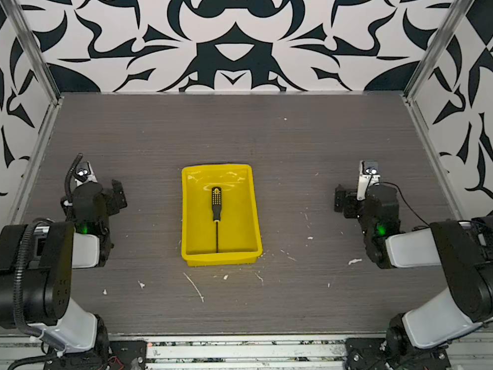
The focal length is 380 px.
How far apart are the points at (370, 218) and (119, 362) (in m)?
0.579
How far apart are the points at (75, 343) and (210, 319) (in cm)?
29.9
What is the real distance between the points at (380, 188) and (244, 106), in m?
0.572
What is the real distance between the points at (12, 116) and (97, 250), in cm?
56.6
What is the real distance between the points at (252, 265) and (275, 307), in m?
0.100
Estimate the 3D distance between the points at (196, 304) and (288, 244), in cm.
25.7
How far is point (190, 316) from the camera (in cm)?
81.1
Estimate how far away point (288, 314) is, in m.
0.813
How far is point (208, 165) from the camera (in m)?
0.977
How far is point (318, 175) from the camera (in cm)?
104.1
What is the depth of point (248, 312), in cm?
82.0
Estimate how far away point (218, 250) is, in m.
0.900
